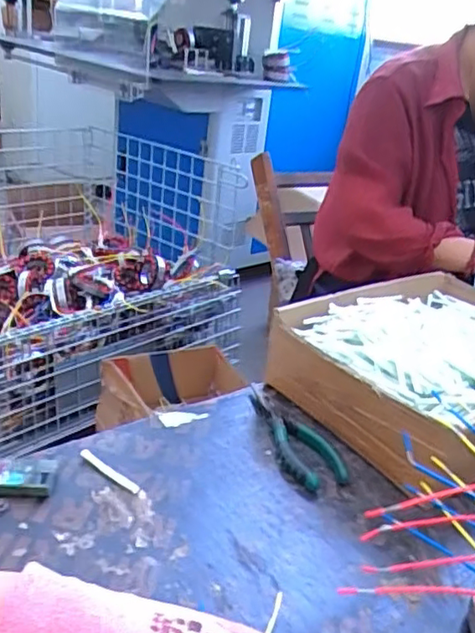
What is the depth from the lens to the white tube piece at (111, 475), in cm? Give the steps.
Opposite edges: (80, 451), (140, 494)
Physical span parallel to the image plane ≈ 6.4 cm
Span in pixels = √((140 − 80)² + (494 − 451)²) = 74 px
Focal length ≈ 610 px
Distance from the camera = focal length × physical span / span in pixels = 610 × 6.4 / 74 = 52.8 cm
